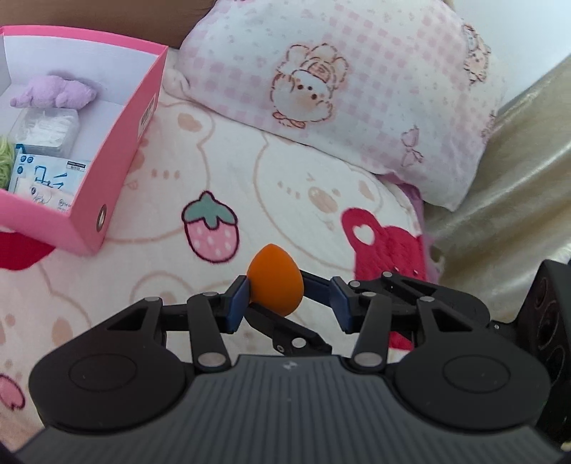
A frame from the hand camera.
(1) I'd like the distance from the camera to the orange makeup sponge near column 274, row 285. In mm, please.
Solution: 150 millimeters
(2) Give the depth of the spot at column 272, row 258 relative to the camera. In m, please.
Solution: 0.154 meters
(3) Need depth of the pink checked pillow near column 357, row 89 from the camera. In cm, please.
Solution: 36.5 centimeters
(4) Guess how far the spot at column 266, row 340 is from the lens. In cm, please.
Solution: 25.1 centimeters
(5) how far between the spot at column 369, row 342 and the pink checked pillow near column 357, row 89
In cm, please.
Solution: 38.7 centimeters
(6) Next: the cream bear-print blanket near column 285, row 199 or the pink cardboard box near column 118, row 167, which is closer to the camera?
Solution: the pink cardboard box
